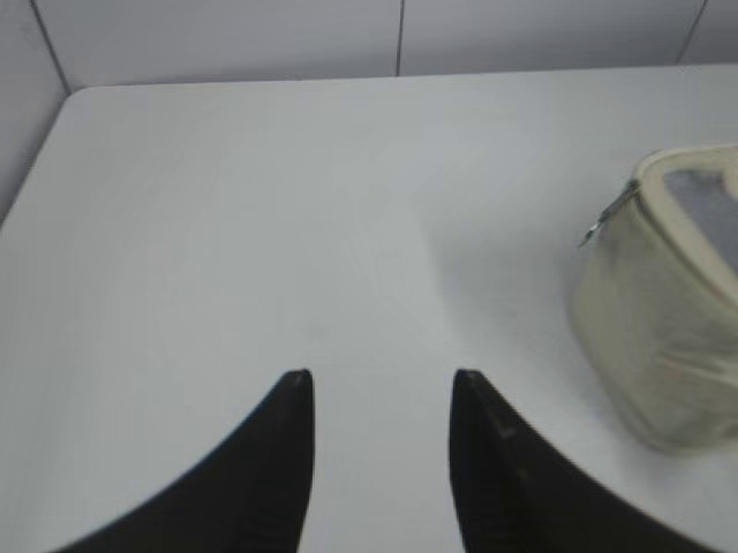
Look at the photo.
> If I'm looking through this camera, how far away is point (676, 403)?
34.0 cm
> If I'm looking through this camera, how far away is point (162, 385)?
41.1 cm
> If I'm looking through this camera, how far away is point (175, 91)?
65.8 cm
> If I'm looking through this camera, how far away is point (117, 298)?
46.1 cm
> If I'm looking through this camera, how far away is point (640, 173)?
36.2 cm
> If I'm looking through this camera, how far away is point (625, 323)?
36.0 cm
